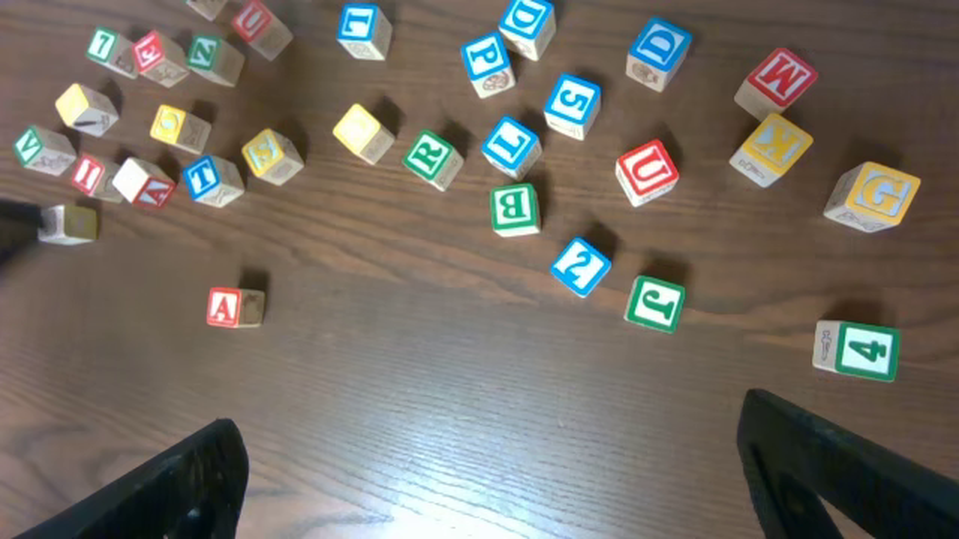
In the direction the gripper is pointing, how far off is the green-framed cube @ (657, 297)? about 7.8 inches
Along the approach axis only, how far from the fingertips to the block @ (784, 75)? about 9.9 inches
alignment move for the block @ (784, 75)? right: 7.5 inches, up: 2.2 inches
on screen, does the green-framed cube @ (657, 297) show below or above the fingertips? above
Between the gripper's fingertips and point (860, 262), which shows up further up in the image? point (860, 262)
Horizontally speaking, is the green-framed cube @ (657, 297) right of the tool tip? yes
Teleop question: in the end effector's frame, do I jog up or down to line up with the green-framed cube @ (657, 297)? down
